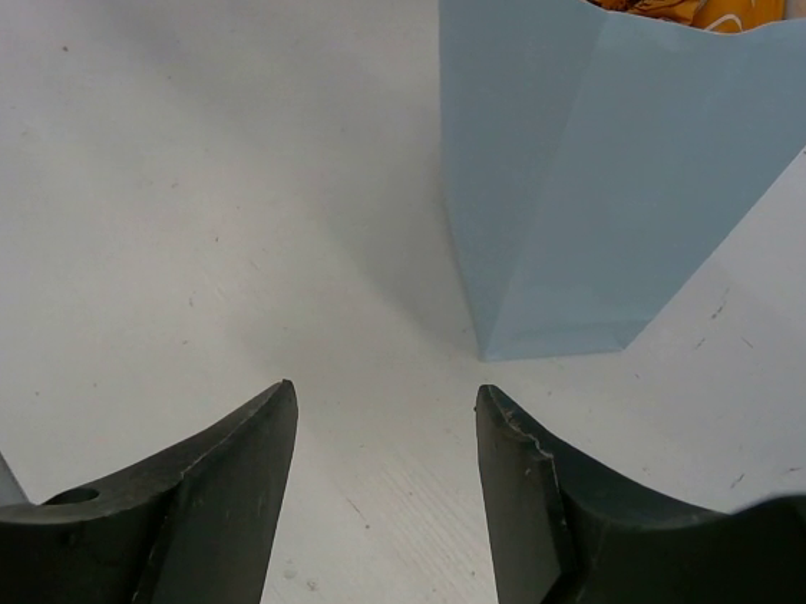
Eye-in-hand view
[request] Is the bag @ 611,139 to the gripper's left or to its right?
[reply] Right.
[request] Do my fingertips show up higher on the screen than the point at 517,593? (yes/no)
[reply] Yes.
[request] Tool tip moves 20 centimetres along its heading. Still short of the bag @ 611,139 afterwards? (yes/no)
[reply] No.
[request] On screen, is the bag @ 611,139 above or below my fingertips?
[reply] Above.
